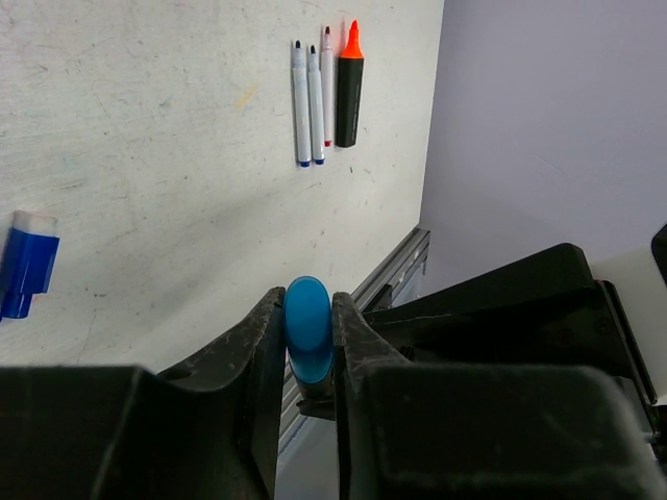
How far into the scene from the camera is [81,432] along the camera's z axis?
31mm

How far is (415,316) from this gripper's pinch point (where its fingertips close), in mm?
52

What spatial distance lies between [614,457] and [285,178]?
0.291 meters

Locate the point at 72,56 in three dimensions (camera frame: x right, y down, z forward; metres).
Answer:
(-0.098, -0.076, 0.157)

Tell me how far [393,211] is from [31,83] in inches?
17.84

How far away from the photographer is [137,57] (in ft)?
0.592

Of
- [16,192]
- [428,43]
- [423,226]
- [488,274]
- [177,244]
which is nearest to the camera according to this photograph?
[16,192]

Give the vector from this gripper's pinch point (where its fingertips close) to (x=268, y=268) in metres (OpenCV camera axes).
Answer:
(-0.039, -0.006, 0.166)

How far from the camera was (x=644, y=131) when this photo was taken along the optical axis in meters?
0.537

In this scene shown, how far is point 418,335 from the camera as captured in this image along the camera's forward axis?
0.614 ft

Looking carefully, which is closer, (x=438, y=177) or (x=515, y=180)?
(x=515, y=180)

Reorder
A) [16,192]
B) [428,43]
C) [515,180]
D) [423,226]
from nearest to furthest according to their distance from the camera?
[16,192]
[428,43]
[515,180]
[423,226]

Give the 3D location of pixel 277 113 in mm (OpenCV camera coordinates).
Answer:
(-33, -96, 279)

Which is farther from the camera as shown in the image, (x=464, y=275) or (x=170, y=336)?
(x=464, y=275)

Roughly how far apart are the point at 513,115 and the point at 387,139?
255 millimetres

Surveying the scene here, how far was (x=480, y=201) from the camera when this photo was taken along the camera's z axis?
679 millimetres

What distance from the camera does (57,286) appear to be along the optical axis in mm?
173

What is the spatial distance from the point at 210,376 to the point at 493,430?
5.5cm

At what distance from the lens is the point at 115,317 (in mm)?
202

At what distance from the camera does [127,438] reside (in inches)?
1.23

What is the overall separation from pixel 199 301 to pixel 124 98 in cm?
12.4

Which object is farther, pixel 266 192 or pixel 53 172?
pixel 266 192

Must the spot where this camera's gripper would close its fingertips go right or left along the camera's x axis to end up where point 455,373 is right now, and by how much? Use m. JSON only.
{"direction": "right", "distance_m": 0.016}

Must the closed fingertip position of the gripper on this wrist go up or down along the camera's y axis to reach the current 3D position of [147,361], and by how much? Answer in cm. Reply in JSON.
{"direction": "down", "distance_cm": 4.4}

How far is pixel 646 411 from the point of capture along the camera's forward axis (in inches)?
5.60

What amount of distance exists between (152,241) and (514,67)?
1.870ft

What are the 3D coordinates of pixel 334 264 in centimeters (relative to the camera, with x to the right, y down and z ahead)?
(0.9, 1.1, 42.3)
